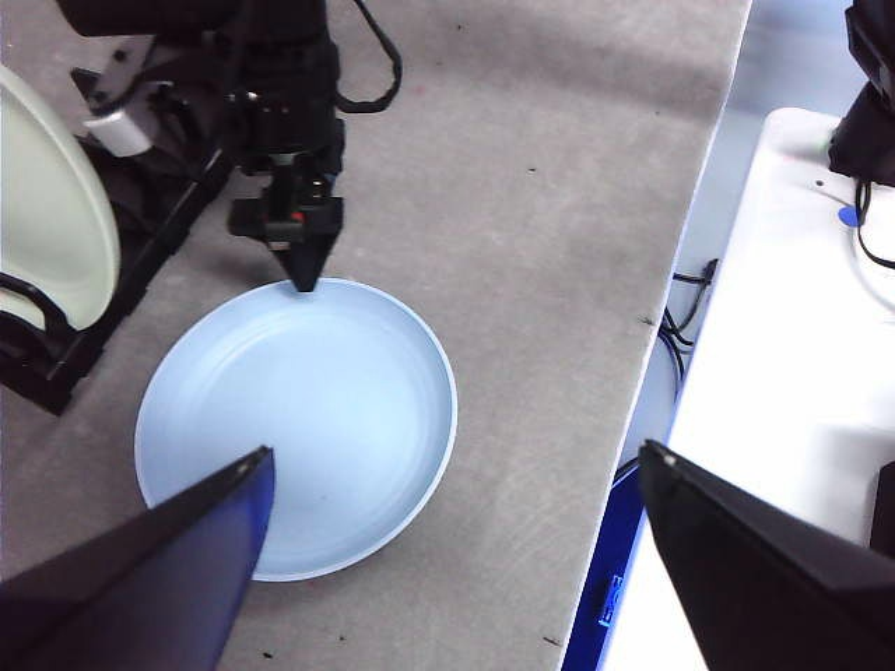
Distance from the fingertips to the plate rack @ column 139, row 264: 0.410 m.
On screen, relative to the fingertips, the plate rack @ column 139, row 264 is higher.
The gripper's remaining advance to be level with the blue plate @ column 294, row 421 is 0.256 m.
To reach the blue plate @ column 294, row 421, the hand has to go left.
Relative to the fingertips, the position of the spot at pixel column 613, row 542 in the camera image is lower.
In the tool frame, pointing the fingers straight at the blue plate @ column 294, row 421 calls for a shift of 0.108 m left and 0.127 m down.
